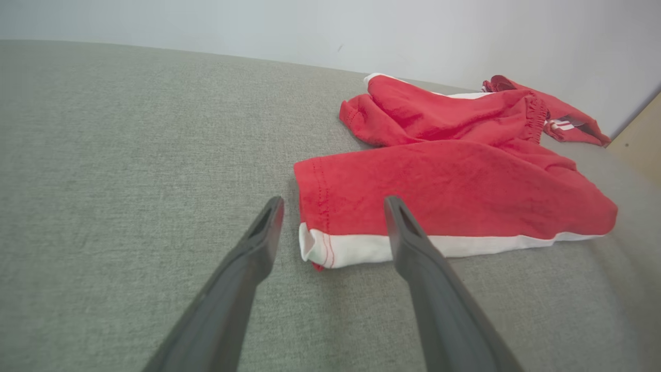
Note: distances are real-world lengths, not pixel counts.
Please give distance of pixel (571, 54) from pixel (162, 275).

1093 mm

distance pixel (106, 308) and pixel (512, 26)

904 mm

Depth-wise, how much farther is pixel (137, 26) than pixel (162, 275)?

317 mm

With pixel (410, 225) as zero, what's the depth of pixel (415, 96)?

174 mm

